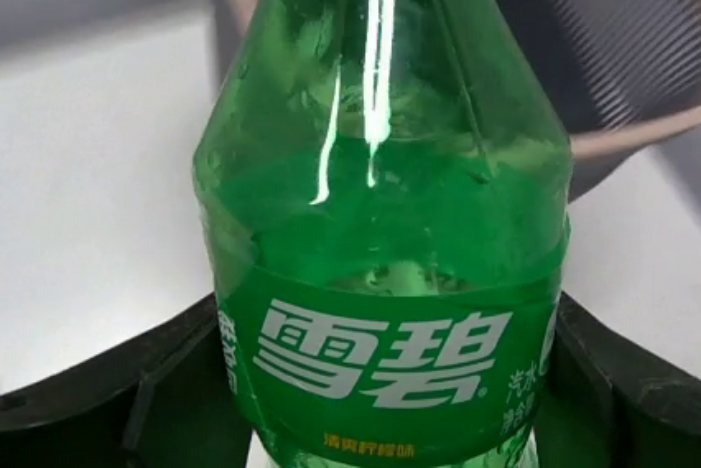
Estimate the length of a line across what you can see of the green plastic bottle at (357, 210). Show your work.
Actual span ≈ 4.6 cm
Opposite edges: (203, 210), (566, 210)
Span in the image = 566 − 203 = 363 px
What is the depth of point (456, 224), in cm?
7.2
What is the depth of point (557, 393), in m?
0.08
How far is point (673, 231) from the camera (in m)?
0.65
